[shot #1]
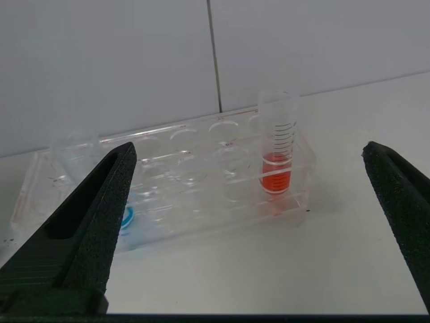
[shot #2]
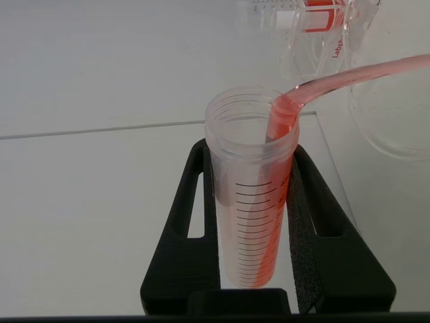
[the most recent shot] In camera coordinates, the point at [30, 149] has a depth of 37.5 cm.
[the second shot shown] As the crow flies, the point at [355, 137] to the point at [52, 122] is 38.9 cm.
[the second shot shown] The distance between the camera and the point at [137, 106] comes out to 41.0 cm.
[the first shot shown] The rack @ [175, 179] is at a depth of 30.9 cm.
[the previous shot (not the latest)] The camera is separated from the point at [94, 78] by 33.6 cm.
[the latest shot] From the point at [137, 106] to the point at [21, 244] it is 21.5 cm.
